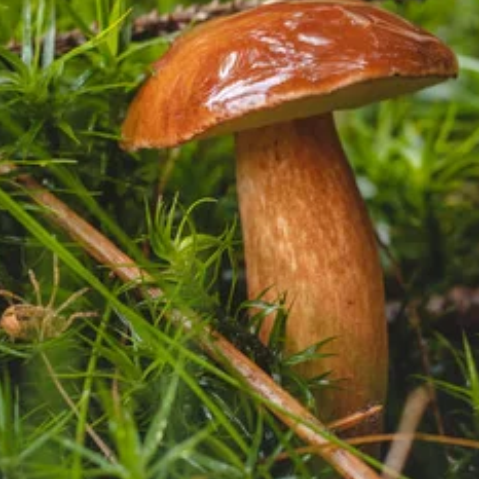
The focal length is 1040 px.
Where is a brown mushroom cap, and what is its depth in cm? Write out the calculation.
Position in the image: (282, 68)
Edges: (130, 105), (438, 40)
Apparent span = sqrt((438 - 130)^2 + (105 - 40)^2) = 315 px
Physical span ≈ 4.6 cm
Depth = focal length * physical span / apparent span = 1040 * 4.6 / 315 = 15.2 cm
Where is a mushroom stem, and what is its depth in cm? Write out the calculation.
Position in the image: (315, 258)
Edges: (274, 126), (369, 430)
Apparent span = sqrt((369 - 274)^2 + (430 - 126)^2) = 318 px
Physical span ≈ 5.2 cm
Depth = focal length * physical span / apparent span = 1040 * 5.2 / 318 = 17.0 cm
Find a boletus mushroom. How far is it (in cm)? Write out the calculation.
Position in the image: (299, 163)
Edges: (266, 7), (360, 430)
Apparent span = sqrt((360 - 266)^2 + (430 - 7)^2) = 433 px
Physical span ≈ 6.8 cm
Depth = focal length * physical span / apparent span = 1040 * 6.8 / 433 = 16.3 cm
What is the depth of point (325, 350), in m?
0.165
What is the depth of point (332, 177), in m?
0.172
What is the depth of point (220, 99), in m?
0.149
